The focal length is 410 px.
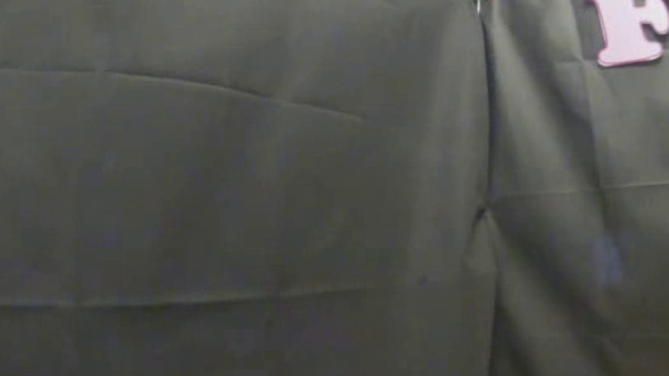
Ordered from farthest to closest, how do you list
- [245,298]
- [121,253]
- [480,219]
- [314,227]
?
[480,219] > [314,227] > [245,298] > [121,253]

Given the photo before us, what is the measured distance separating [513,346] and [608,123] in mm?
723

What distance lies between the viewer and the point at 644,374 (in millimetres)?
643

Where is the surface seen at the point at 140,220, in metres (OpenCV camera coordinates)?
(-0.318, 0.049, 0.599)

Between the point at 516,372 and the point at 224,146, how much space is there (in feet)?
3.132

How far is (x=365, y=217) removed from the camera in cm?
82.1

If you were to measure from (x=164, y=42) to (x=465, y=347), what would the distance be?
3.255 feet

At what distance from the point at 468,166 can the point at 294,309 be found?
61.9 cm

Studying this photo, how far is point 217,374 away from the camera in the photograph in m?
0.591

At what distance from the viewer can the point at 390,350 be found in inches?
30.20

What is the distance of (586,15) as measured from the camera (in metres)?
0.934

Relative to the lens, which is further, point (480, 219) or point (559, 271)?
point (480, 219)

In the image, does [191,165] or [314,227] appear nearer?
[191,165]

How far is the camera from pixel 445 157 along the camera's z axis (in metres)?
0.985

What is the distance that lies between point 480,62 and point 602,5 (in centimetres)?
44.0

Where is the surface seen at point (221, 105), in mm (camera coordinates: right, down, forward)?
(-215, -169, 717)

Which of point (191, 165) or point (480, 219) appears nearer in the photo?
point (191, 165)

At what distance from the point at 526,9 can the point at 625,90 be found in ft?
1.635

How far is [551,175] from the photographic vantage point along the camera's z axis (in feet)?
3.002

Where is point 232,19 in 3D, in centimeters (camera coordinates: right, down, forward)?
(-23.4, -38.6, 75.8)

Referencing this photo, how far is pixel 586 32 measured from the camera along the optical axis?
3.036ft

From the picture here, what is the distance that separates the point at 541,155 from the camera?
94.7 cm

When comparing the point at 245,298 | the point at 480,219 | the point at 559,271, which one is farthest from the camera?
the point at 480,219
